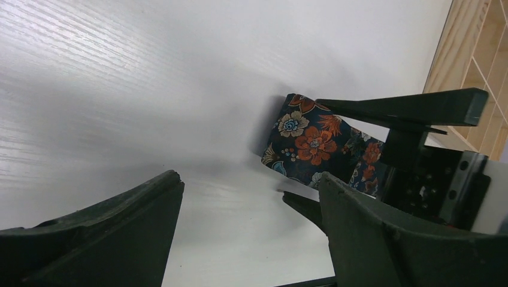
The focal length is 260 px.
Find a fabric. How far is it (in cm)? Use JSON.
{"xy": [314, 146], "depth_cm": 20.3}
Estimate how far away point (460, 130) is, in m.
0.468
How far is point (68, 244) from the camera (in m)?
0.062
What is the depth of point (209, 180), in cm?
21.4
